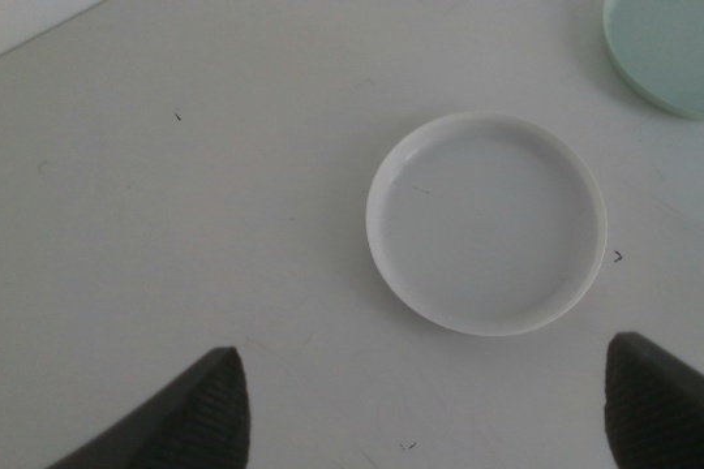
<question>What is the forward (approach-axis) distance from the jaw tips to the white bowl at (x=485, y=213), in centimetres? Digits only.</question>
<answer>36.2</answer>
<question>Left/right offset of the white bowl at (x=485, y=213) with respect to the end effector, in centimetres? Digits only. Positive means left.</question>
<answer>-5.8</answer>
